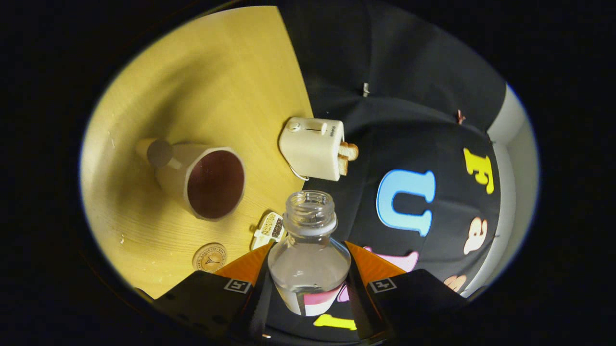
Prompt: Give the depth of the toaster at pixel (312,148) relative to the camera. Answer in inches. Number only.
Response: 15.0

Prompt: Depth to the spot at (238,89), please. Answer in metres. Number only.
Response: 0.237

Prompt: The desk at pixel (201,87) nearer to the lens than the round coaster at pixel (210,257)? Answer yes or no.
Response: yes

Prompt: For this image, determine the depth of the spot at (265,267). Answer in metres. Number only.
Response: 0.094

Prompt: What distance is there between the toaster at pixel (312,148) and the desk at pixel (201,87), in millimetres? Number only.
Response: 294

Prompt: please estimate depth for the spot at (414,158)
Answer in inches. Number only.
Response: 26.3

